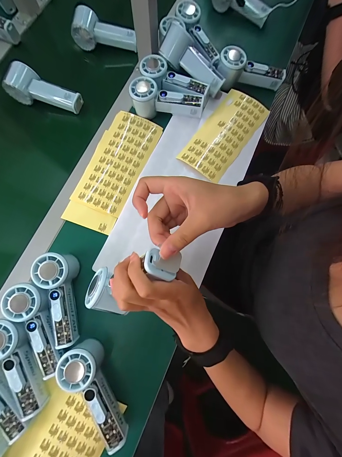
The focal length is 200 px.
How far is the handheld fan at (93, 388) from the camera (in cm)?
30.9
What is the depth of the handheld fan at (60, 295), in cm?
33.4
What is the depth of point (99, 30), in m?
0.439
